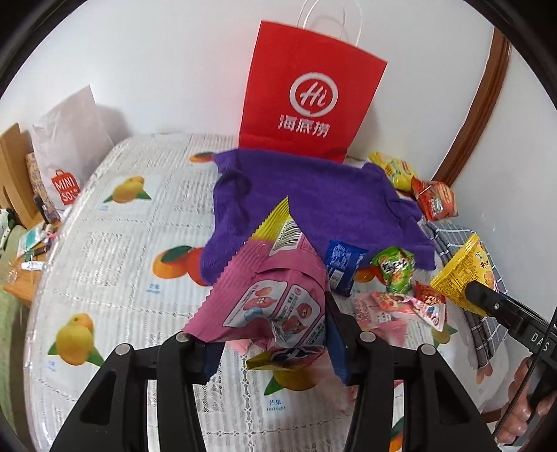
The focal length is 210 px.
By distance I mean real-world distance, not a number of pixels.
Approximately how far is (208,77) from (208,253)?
0.386 meters

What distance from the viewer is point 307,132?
0.357 meters

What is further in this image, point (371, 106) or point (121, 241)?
point (371, 106)

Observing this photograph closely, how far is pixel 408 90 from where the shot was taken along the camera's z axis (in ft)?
1.207

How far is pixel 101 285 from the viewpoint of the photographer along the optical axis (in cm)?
18.1

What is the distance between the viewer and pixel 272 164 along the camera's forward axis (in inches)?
14.08

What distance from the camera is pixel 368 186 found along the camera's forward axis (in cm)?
41.2

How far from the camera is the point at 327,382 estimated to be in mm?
175

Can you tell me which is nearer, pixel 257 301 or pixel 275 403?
pixel 257 301

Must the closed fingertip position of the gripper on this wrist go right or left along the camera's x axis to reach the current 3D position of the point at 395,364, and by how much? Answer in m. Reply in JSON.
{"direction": "right", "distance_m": 0.046}

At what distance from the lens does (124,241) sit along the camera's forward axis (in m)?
0.224

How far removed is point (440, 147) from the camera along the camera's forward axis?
1.654ft

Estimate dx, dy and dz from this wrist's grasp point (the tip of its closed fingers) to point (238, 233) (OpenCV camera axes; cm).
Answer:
(-3.9, -4.3, 10.1)

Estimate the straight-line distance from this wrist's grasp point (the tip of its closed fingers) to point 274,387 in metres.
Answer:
0.107

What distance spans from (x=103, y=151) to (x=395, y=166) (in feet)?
2.246

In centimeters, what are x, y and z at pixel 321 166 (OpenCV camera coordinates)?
(8.9, -14.4, 38.3)

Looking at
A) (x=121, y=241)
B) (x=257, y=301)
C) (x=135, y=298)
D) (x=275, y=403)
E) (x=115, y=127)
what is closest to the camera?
(x=257, y=301)

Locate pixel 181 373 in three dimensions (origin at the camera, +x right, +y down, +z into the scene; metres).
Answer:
(-0.030, 0.043, 0.055)

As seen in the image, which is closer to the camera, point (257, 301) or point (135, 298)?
point (257, 301)

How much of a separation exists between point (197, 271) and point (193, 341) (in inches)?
6.39

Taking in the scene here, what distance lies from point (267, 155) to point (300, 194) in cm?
9.2

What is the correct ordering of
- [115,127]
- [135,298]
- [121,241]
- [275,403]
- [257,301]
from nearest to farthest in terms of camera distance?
[257,301] → [275,403] → [135,298] → [121,241] → [115,127]

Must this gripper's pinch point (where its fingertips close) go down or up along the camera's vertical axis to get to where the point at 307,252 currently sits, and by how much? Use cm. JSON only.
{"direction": "up", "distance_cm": 2.9}

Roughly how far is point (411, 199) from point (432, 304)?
0.328 metres

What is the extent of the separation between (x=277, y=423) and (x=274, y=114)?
0.428 metres

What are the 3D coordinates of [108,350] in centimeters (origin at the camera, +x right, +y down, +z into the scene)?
(-16.6, 10.9, 14.3)

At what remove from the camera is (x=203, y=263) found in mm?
212
